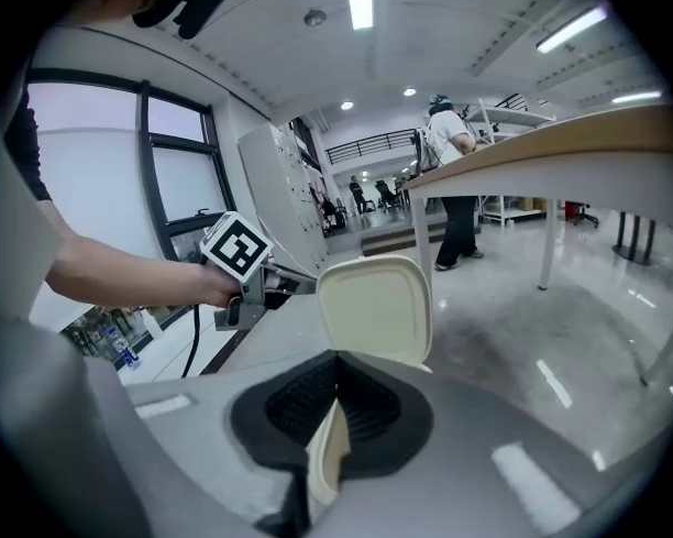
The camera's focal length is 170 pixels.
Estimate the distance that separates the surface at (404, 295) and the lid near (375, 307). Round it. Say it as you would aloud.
Five centimetres
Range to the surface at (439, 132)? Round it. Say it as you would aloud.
Ninety-six centimetres
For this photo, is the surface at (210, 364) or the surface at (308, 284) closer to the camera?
The surface at (308, 284)
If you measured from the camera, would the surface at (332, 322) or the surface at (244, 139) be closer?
The surface at (332, 322)
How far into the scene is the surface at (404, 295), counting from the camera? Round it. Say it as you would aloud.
Twenty-six centimetres
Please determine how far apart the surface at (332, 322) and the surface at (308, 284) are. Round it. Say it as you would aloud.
Nine centimetres
